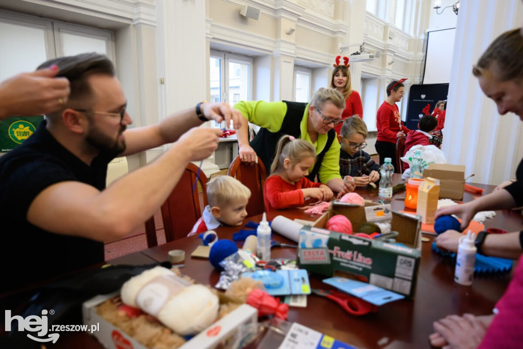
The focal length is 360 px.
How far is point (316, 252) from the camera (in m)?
0.978
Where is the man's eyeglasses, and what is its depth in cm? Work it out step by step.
Position in the image: (105, 113)
Edges: (73, 109), (125, 115)
Apparent size = √((125 − 73)² + (115 − 109)²) = 52 px
Real size ≈ 15.6 cm
Distance = focal length × real size ÷ apparent size = 360 × 15.6 ÷ 52 = 108.0 cm
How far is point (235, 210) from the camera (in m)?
1.503
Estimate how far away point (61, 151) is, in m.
1.039
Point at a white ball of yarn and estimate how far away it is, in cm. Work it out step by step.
Position in the image: (190, 310)
Edges: (162, 323), (217, 298)
Apparent size = √((217 − 162)² + (323 − 298)²) = 60 px
Real size ≈ 12.2 cm
Distance = focal length × real size ÷ apparent size = 360 × 12.2 ÷ 60 = 73.2 cm
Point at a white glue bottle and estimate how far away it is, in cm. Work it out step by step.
Position in the image: (465, 259)
Edges: (462, 284), (469, 230)
Apparent size = √((469 − 462)² + (284 − 230)²) = 54 px
Real size ≈ 15.4 cm
Distance = focal length × real size ÷ apparent size = 360 × 15.4 ÷ 54 = 102.7 cm
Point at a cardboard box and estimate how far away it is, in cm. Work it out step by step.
Position in the image: (363, 249)
Edges: (300, 240), (420, 258)
Apparent size = √((420 − 300)² + (258 − 240)²) = 121 px
Real size ≈ 32.0 cm
Distance = focal length × real size ÷ apparent size = 360 × 32.0 ÷ 121 = 95.2 cm
